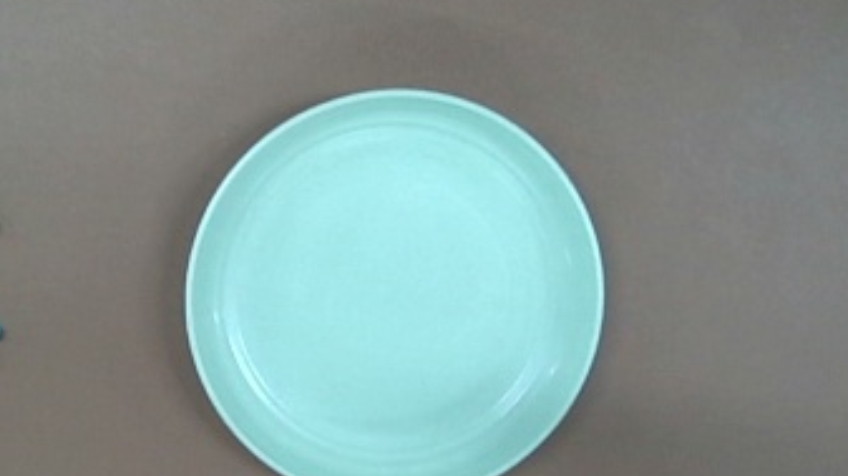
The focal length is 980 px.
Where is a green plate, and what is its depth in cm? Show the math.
Location: (393, 295)
Edges: (184, 298), (605, 298)
Size in pixels = 605 - 184 = 421 px
True size: about 20.0 cm
Depth = focal length * true size / size in pixels = 980 * 20.0 / 421 = 46.6 cm
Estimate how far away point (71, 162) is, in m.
0.47
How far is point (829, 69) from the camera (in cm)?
46.5
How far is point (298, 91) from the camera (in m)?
0.47
